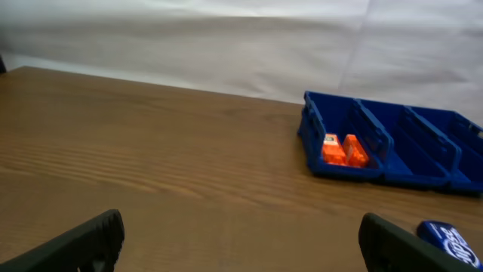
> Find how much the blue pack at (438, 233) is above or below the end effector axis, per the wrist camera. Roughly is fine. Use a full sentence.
In tool coordinates, the vertical delta from the gripper's pointing axis to the blue pack at (438, 233) is 15 centimeters down.
